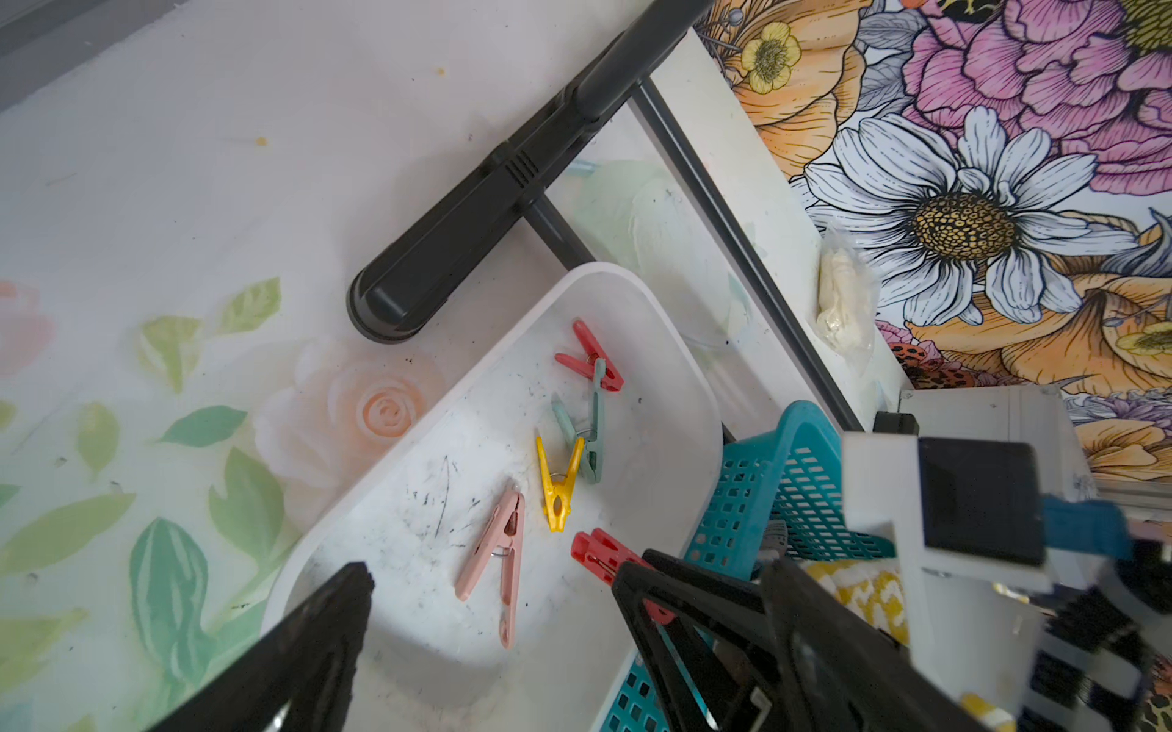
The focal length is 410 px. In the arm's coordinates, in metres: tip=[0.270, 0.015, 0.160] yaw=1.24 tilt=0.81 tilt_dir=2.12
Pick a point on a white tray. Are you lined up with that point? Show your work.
White tray: pixel (441, 677)
Going straight down, the gripper lands at: (416, 485)
Error right in the image ~ 0.017 m
Error up in the image ~ -0.095 m
Image right, in the arm's axes = (cos(yaw), sin(yaw)) = (cos(1.24), sin(1.24)) = (0.325, 0.946)
Image up, in the arm's axes = (-sin(yaw), cos(yaw)) = (-0.946, 0.325)
Move = error right * image right + error up * image up = 0.017 * (0.325, 0.946) + (-0.095) * (-0.946, 0.325) = (0.095, -0.015) m
Target = tip + move = (0.270, 0.015) + (0.095, -0.015) = (0.365, 0.000) m
Distance to move = sqrt(0.095**2 + (-0.015)**2) = 0.096 m
Lined up (within 0.02 m)? 0.096 >= 0.02, so no
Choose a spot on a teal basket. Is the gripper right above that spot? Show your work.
Teal basket: pixel (779, 468)
Going straight down, the gripper lands at: (416, 485)
Error right in the image ~ 0.179 m
Error up in the image ~ 0.005 m
Image right, in the arm's axes = (cos(yaw), sin(yaw)) = (cos(1.24), sin(1.24)) = (0.325, 0.946)
Image up, in the arm's axes = (-sin(yaw), cos(yaw)) = (-0.946, 0.325)
Move = error right * image right + error up * image up = 0.179 * (0.325, 0.946) + 0.005 * (-0.946, 0.325) = (0.053, 0.171) m
Target = tip + move = (0.270, 0.015) + (0.053, 0.171) = (0.323, 0.186) m
Distance to move = sqrt(0.053**2 + 0.171**2) = 0.179 m
Lined up (within 0.02 m)? 0.179 >= 0.02, so no
